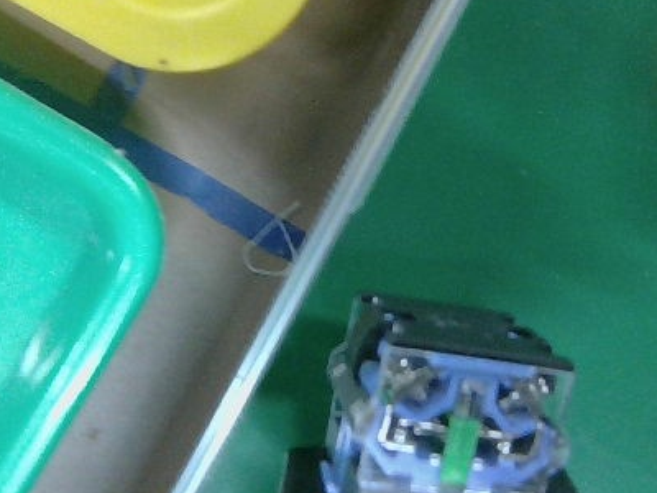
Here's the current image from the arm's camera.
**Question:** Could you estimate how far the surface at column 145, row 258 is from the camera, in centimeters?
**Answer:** It's roughly 20.1 centimeters from the lens.

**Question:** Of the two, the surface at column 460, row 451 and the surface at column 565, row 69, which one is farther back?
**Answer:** the surface at column 565, row 69

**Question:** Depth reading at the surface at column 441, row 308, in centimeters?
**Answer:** Somewhere near 15.4 centimeters.

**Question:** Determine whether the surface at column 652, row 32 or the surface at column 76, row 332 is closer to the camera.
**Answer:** The surface at column 652, row 32 is closer to the camera.

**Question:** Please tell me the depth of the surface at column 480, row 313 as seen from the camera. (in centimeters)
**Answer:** I'd estimate 15.5 centimeters.

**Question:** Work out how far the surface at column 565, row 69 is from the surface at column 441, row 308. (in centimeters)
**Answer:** About 5.7 centimeters apart.

